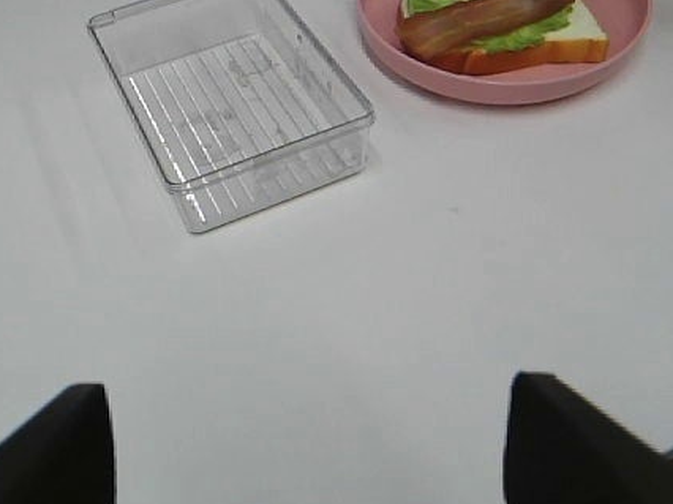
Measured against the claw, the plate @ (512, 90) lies right.
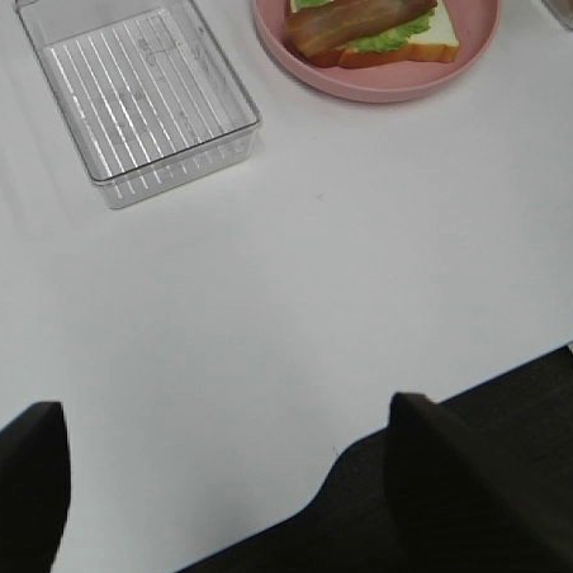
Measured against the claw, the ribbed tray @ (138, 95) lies left.
